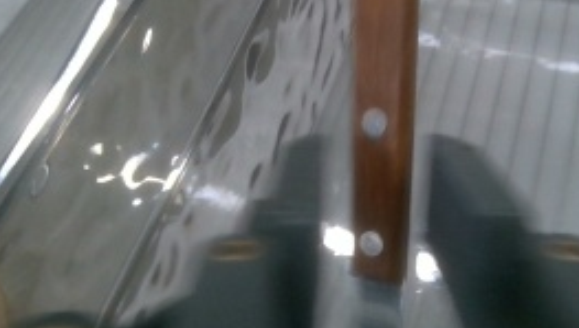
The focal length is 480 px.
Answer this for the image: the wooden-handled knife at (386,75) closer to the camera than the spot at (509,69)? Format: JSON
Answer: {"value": true}
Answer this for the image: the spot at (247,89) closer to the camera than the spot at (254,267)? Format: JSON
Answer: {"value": false}
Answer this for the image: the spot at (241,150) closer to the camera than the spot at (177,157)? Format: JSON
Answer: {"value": true}
